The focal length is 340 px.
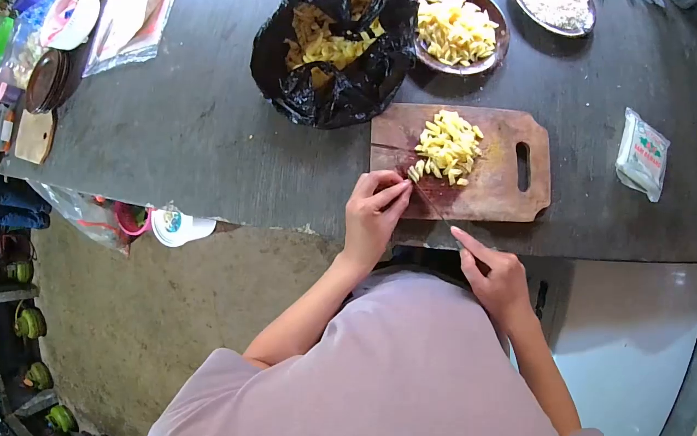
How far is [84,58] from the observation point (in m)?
0.619

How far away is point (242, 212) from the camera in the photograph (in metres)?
0.566

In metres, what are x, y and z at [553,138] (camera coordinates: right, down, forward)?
(0.346, -0.128, 0.479)

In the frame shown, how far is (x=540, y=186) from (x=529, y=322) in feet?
0.707

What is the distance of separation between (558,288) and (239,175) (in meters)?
0.691

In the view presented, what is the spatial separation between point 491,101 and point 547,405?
18.44 inches

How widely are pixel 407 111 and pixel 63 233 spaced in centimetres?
250.7

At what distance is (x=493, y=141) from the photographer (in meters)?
0.484

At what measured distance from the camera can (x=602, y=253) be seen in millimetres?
484

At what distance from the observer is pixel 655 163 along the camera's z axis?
41.3 centimetres

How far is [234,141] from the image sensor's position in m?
0.563

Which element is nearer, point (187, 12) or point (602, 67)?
point (602, 67)

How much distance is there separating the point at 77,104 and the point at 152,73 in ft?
0.950

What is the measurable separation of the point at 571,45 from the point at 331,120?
48.5cm

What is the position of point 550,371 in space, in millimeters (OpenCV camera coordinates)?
(274, 216, 365)

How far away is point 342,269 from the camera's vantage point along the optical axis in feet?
1.575

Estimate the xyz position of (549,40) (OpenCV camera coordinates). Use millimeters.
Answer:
(376, -323, 479)

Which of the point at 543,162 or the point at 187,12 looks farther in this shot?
the point at 187,12

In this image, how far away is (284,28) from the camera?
493mm

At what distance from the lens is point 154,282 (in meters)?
1.613
